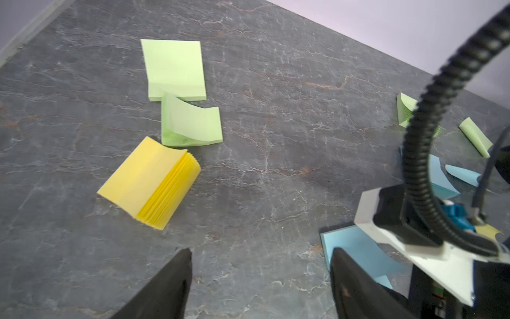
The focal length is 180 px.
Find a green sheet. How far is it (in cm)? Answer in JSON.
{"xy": [174, 68], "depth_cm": 26.1}
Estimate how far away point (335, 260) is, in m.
0.09
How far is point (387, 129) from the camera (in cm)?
34.9
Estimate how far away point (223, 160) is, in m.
0.25
